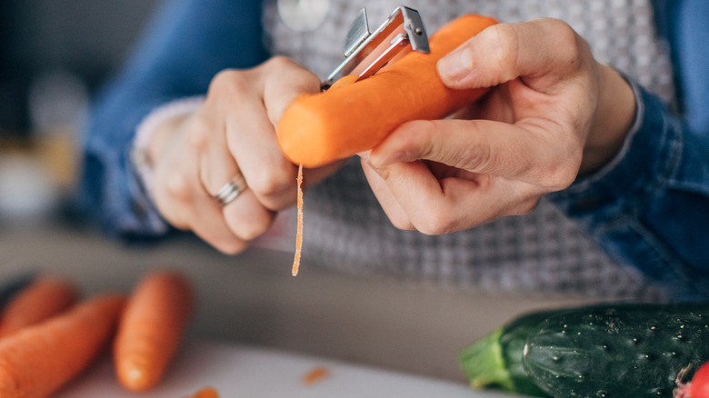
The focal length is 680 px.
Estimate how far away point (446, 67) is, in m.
0.285
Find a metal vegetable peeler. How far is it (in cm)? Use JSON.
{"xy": [379, 44], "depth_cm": 29.3}
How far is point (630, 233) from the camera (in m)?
0.393
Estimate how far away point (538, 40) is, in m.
0.274
